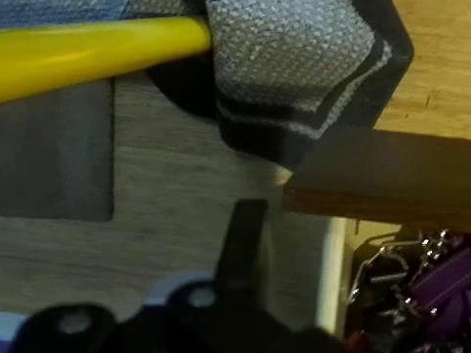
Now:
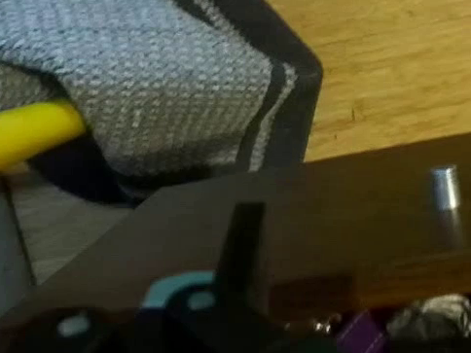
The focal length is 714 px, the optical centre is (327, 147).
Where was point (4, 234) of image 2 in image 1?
[99, 115]
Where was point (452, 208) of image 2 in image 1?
out of view
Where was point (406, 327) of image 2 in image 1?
out of view
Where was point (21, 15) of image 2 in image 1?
out of view
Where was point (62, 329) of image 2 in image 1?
on the gripper
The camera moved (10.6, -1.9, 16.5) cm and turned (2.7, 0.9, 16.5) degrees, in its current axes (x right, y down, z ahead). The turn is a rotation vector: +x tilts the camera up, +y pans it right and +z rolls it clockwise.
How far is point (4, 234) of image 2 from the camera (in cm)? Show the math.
Match in image 1: (99, 115)
Lens distortion: small
Without the rotation = (99, 115) rotated by (-2.7, -0.9, -16.5) degrees = (92, 216)
Parallax in x = 92 - 4 = 88 px
Pixels from centre = 92 - 327 = -235 px
Depth = (focal length * move right - pixels from centre * move ahead) / parallax = (714 * 10.6 - (-235) * 16.5) / 88 = (7568.4 - (-3877.5)) / 88 = 11445.9 / 88 = 130.1 cm
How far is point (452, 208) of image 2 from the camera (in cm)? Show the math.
Match in image 1: out of view, so can't triangulate
Estimated depth: about 31.3 cm
